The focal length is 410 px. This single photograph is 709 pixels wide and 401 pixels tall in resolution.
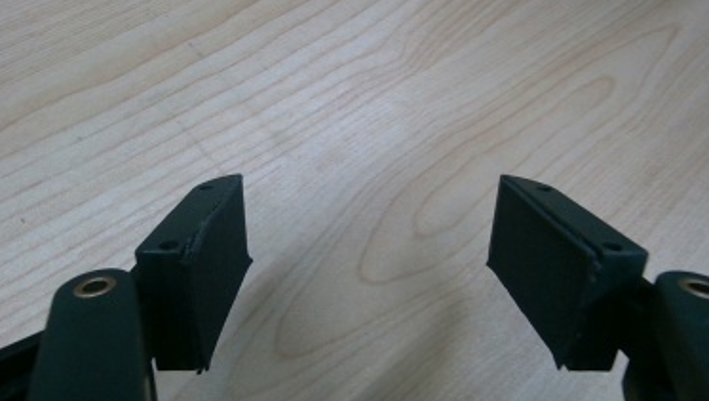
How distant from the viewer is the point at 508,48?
0.164m

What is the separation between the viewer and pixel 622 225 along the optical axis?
0.131 meters

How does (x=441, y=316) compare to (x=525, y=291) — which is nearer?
(x=525, y=291)

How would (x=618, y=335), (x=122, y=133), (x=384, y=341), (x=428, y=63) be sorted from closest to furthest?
(x=618, y=335) < (x=384, y=341) < (x=122, y=133) < (x=428, y=63)

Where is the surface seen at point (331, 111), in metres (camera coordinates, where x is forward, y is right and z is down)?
(0.143, -0.008, -0.031)

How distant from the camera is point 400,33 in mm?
163

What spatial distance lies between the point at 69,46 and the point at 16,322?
0.101 m

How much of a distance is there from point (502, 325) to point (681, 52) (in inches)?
5.61

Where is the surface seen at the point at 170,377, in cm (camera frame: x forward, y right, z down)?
(10.2, -4.6, 4.4)

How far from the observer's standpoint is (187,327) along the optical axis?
0.230 ft

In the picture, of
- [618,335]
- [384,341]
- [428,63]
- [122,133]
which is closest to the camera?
[618,335]

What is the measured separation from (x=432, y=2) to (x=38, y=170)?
0.158 meters

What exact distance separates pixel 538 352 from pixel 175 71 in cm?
14.7

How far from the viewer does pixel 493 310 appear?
0.379 feet

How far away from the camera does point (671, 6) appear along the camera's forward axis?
7.19 inches

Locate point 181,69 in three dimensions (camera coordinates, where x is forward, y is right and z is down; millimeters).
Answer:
(147, -63, -48)

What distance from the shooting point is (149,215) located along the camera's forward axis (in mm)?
120

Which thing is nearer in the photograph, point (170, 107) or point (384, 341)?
point (384, 341)

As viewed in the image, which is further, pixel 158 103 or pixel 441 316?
pixel 158 103

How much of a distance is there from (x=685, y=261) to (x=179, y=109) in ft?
0.549

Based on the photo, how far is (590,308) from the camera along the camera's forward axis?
7.1 cm

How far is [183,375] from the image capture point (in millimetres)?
102

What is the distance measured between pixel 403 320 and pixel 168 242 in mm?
67
